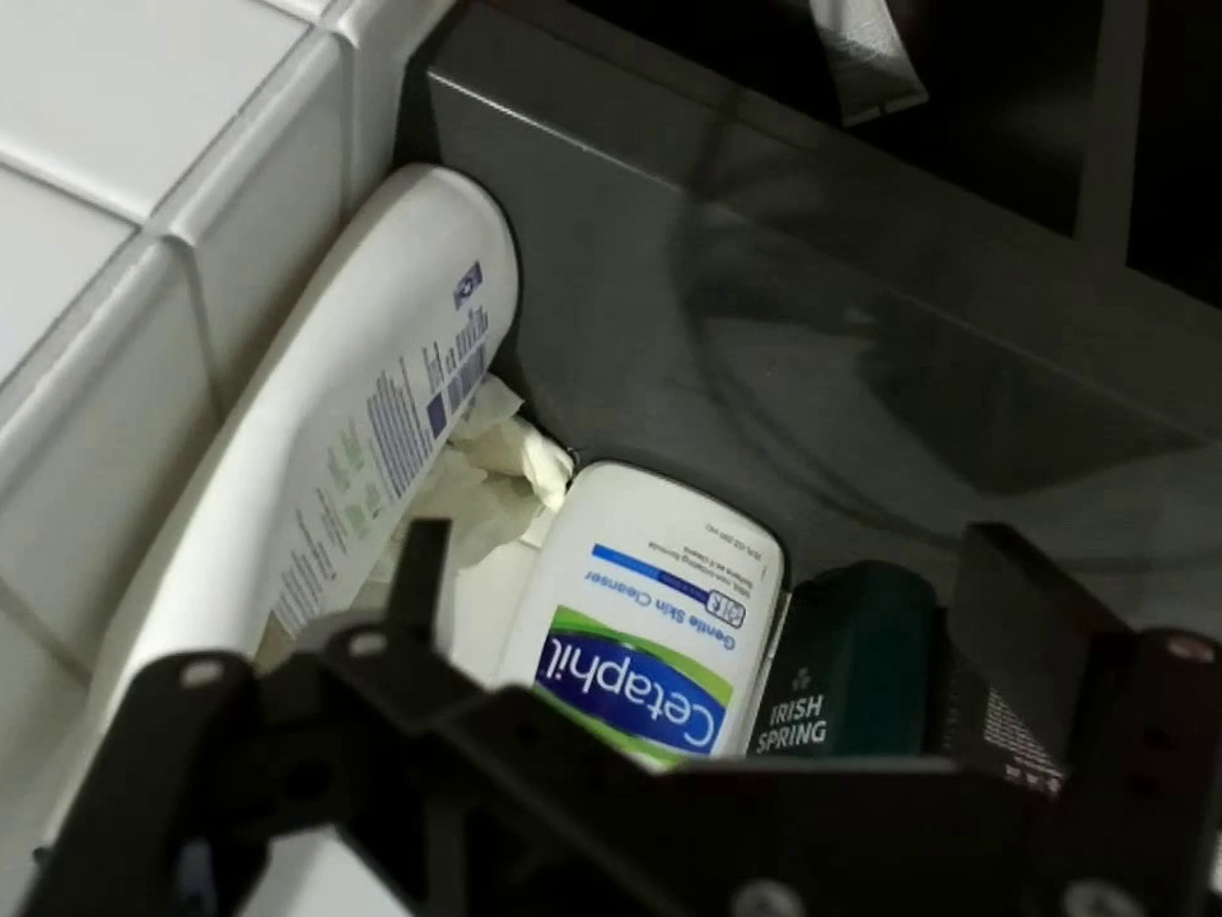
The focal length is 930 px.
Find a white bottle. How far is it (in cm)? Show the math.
Pixel: (654, 583)
Edges: (534, 571), (758, 664)
Size in the image = √((758 − 534)² + (664 − 571)²) = 243 px
Real size ≈ 9.5 cm
Distance from the camera = focal length × real size ÷ size in the image = 930 × 9.5 ÷ 243 = 36.4 cm
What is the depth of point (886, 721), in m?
0.350
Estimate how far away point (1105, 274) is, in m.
0.275
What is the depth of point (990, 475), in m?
0.313
